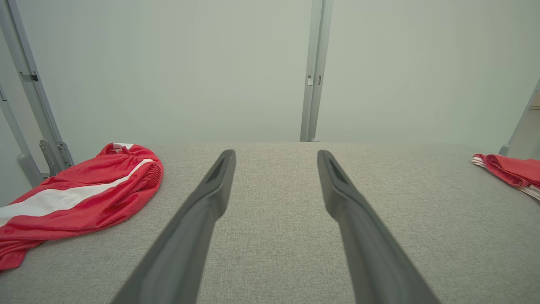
> Not the pixel distance, the real one: how far is point 374,84 from point 79,70? I need it in inches.
About 43.5 inches.
> Along the viewing direction, how far away is point 374,84? I need it in inches.
About 31.8 inches.
> what is distance of point 69,265 to the camera
I need it in inches.
About 8.7 inches.
> Of the two, point 299,242 and point 79,70, which is closest to the camera?
Point 299,242.
> Which one is deeper in the image, point 381,289 or point 263,86?
Point 263,86.
> I'd like the distance from the camera to point 322,130. I need it in inches.
About 34.7 inches.
